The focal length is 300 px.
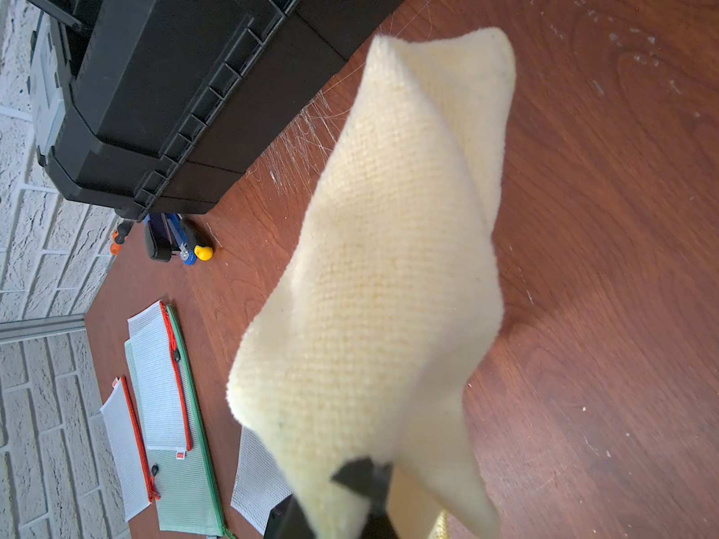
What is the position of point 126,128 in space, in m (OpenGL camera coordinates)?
(-0.212, 0.120, -0.261)

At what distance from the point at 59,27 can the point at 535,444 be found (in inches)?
20.52

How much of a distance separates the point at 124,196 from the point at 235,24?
21.9cm

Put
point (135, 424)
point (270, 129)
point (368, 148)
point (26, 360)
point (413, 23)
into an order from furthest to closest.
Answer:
1. point (26, 360)
2. point (135, 424)
3. point (270, 129)
4. point (413, 23)
5. point (368, 148)

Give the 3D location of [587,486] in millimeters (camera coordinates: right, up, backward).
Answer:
(154, -137, -217)

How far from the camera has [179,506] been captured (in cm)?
51.5

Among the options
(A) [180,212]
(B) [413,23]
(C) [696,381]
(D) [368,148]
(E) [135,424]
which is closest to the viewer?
(D) [368,148]

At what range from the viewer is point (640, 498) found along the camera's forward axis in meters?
0.203

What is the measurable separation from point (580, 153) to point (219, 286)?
43.0 cm

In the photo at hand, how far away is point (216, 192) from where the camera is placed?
404 mm

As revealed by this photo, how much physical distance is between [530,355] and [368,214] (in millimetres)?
210

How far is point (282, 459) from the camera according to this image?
65 mm

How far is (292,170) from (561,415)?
32.7 cm

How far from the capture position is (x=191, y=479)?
0.490 m

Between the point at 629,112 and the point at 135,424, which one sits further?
the point at 135,424

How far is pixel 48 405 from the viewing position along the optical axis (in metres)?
0.701

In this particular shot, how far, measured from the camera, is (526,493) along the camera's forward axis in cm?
23.6

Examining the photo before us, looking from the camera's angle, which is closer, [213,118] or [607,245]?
[607,245]

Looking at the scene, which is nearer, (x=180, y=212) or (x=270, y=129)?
(x=270, y=129)

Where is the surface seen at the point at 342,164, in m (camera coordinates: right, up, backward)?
(-0.005, 0.027, -0.081)

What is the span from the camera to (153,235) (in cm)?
43.0

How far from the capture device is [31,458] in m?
0.649

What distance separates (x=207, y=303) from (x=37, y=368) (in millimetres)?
649
